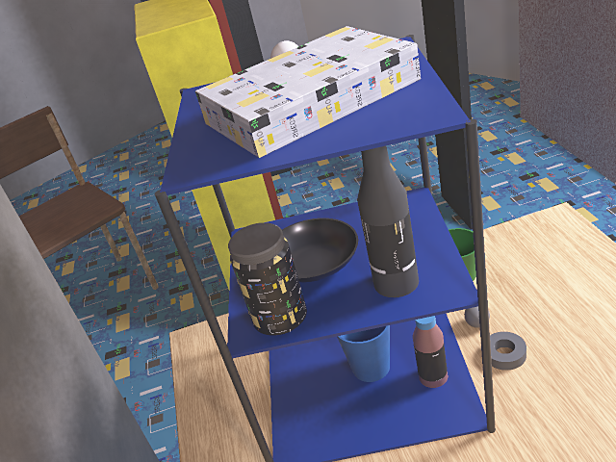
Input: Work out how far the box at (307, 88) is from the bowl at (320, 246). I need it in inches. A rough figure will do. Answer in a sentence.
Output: In the real scene, the box at (307, 88) and the bowl at (320, 246) are separated by 12 inches, point to point.
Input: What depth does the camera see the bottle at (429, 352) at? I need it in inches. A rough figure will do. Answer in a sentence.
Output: The distance from the camera to the bottle at (429, 352) is 37 inches.
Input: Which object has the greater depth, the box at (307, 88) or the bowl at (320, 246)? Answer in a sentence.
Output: For the box at (307, 88) versus the bowl at (320, 246), the deeper object is the bowl.
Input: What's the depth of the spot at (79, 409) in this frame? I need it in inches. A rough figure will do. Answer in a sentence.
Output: Seen from the camera, the spot at (79, 409) lies at a depth of 41 inches.
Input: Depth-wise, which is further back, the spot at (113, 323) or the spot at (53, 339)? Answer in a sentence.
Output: Of the spot at (113, 323) and the spot at (53, 339), the one sitting further away is the spot at (113, 323).
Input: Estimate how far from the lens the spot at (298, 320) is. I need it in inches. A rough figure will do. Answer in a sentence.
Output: The distance from the camera to the spot at (298, 320) comes out to 31 inches.
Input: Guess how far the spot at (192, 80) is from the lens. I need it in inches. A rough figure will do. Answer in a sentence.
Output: The distance between the lens and the spot at (192, 80) is 76 inches.
